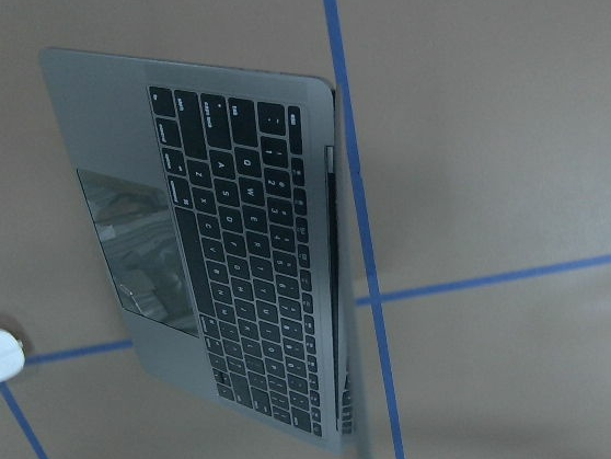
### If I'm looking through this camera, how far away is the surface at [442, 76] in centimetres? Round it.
42cm

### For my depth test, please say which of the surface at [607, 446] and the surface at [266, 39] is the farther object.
The surface at [607, 446]

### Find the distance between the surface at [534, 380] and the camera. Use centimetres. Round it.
54cm

